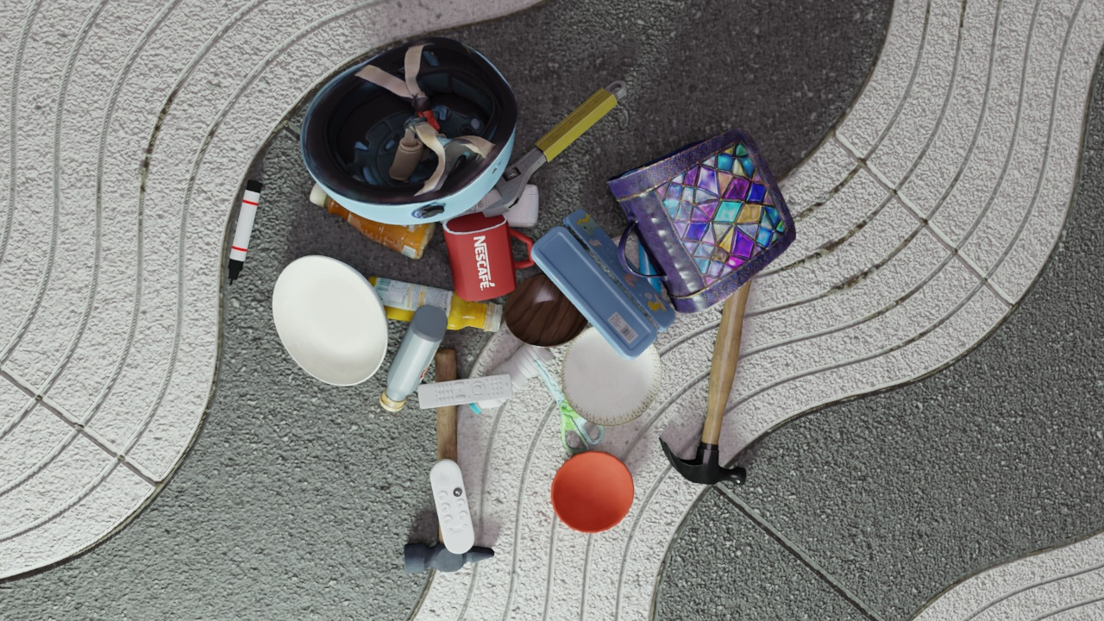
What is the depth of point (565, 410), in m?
1.105
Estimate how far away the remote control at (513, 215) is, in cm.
109.5
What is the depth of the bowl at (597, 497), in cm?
115.0
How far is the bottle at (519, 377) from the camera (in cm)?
111.5
